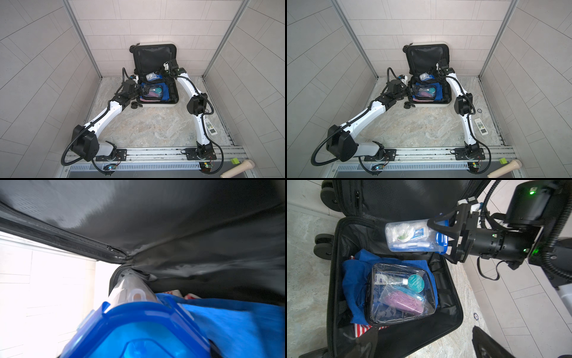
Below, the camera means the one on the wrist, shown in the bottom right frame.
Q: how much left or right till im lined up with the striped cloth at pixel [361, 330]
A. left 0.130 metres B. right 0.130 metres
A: A
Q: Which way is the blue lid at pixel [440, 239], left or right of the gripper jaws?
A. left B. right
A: B
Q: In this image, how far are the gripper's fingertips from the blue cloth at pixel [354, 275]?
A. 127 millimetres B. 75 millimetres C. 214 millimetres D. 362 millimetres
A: C
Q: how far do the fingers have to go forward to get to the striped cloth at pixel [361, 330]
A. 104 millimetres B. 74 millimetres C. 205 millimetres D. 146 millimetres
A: B
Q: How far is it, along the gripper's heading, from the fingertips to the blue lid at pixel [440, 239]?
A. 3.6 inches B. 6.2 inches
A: B
